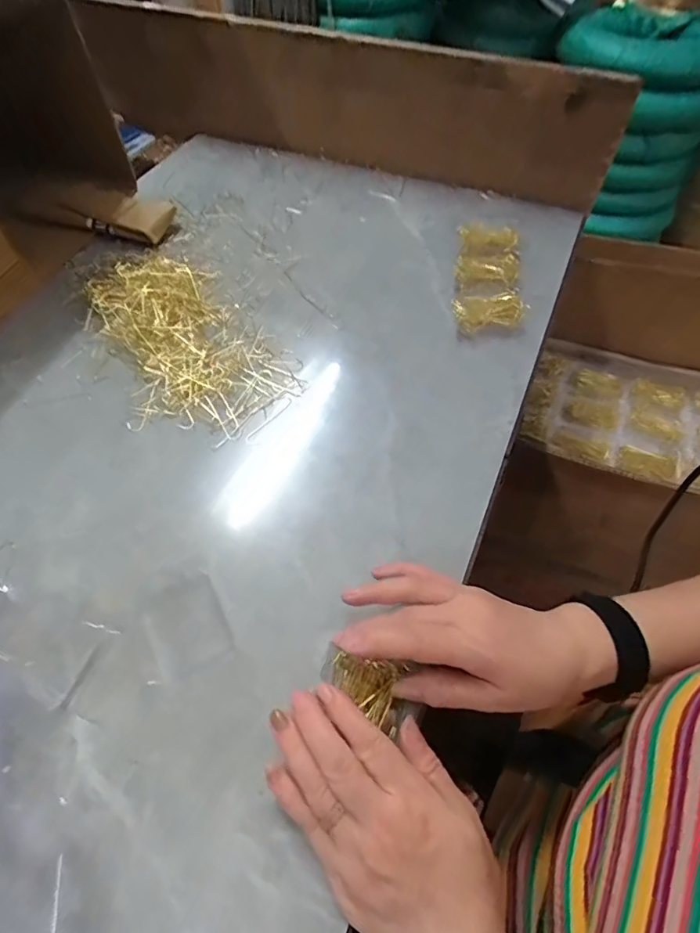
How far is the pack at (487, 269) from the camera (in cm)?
54.8
